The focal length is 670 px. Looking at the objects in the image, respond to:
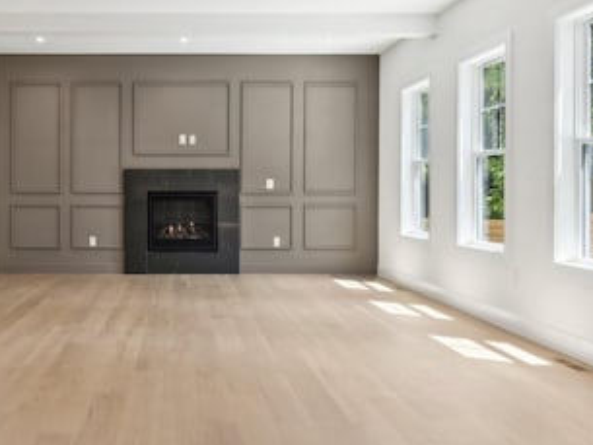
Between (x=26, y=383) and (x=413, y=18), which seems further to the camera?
(x=413, y=18)

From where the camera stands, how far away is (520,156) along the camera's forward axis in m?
5.40

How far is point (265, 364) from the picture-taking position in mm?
4079

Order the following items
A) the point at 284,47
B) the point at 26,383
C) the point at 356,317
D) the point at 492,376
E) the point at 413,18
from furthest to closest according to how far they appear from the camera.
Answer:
the point at 284,47
the point at 413,18
the point at 356,317
the point at 492,376
the point at 26,383

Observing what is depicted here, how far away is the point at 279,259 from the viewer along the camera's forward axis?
903 centimetres

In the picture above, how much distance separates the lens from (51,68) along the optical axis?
845cm

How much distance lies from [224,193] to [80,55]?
263 cm

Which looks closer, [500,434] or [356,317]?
[500,434]

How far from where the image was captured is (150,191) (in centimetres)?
867

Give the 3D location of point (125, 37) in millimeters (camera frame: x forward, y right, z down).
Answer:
(7427, -1939, -2096)

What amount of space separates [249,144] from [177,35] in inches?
84.7

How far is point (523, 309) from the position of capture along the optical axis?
533 centimetres

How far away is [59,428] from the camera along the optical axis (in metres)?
2.74

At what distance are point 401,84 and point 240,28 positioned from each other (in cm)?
217

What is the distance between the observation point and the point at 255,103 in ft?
29.2

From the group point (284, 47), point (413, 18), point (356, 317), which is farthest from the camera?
point (284, 47)

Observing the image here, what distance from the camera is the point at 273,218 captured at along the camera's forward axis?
29.5ft

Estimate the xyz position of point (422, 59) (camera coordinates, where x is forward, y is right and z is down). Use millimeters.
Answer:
(7606, 1312, -1758)

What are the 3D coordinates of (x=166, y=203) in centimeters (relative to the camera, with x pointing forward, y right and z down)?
(887, -175, -26)

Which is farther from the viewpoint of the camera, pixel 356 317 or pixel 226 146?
pixel 226 146

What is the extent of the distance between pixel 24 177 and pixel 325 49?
13.9 ft

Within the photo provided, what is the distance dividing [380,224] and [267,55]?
2660mm

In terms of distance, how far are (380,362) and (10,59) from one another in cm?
661
